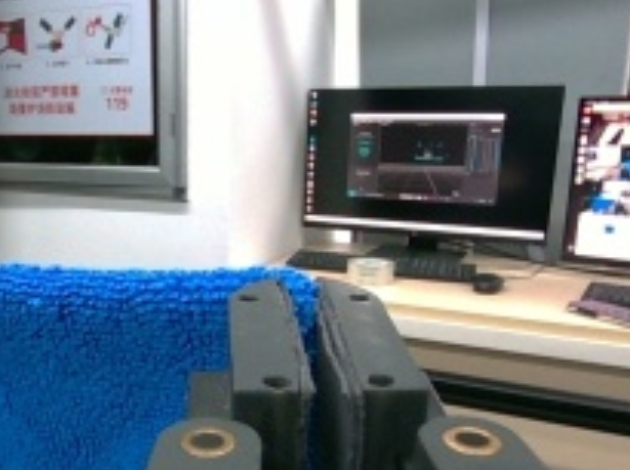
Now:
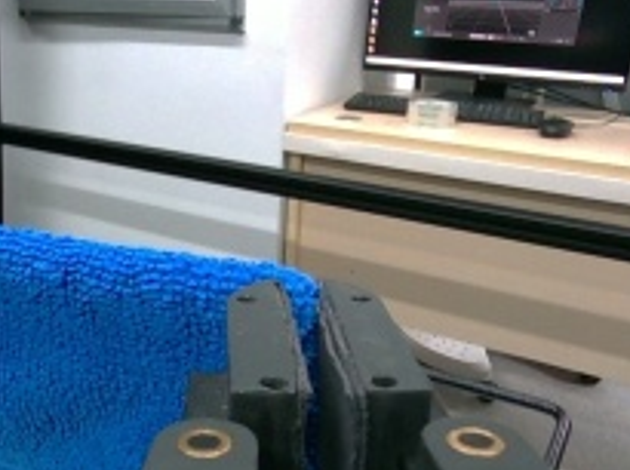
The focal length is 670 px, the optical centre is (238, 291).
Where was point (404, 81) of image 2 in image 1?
[341, 237]
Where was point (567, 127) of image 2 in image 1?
[498, 282]
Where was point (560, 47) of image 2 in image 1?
[483, 206]
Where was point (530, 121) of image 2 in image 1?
[463, 276]
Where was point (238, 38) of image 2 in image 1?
[182, 205]
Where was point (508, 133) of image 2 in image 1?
[445, 289]
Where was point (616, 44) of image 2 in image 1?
[532, 203]
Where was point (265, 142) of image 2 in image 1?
hidden
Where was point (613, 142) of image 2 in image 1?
[542, 298]
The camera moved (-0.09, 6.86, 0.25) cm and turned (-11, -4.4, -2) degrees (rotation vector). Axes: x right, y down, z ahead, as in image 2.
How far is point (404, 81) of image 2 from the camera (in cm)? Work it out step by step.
Match in image 1: (341, 237)
Lens distortion: small
Without the rotation = (341, 237) rotated by (11, 4.4, 2) degrees = (403, 107)
Shift in y = 107 - 81 = 26 px
Pixels from centre = 107 - 291 = -184 px
Depth = (focal length · move down - pixels from centre · move ahead) / shift = (670 · 6.86 - (-184) · 0.25) / 26 = (4596.2 - (-46)) / 26 = 4642.2 / 26 = 178.5 cm
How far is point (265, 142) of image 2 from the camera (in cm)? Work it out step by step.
Match in image 1: hidden, so can't triangulate
Depth by eye ≈ 144.9 cm
